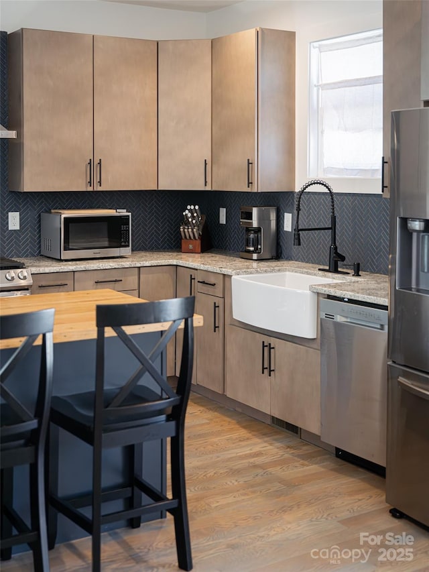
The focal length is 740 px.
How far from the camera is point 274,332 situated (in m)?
4.20

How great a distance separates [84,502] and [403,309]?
1497 mm

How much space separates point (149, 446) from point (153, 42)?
3.07 metres

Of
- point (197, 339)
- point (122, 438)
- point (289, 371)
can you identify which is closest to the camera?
point (122, 438)

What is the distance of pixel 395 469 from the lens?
10.5ft

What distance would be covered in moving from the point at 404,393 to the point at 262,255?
6.65ft

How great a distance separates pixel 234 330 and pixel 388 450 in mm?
1507

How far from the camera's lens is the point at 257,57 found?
4664 millimetres

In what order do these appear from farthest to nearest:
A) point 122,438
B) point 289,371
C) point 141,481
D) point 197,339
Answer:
1. point 197,339
2. point 289,371
3. point 141,481
4. point 122,438

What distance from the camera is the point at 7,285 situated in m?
4.35

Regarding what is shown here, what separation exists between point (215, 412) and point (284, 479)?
3.66 ft

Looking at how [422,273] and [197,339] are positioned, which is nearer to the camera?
[422,273]

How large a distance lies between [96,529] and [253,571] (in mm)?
647

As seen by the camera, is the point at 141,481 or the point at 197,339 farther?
the point at 197,339

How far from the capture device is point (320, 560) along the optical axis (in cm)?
284

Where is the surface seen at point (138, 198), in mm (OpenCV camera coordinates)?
(-574, -662, 5609)

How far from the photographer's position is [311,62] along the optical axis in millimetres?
4730

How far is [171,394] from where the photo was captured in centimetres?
256

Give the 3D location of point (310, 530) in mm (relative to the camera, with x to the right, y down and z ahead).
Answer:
(396, 1012, 3084)

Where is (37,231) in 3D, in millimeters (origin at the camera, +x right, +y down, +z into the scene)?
(-1227, -377, 5168)

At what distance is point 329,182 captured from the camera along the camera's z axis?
4.61m

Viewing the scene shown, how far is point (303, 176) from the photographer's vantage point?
485cm

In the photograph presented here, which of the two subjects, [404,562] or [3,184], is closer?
[404,562]
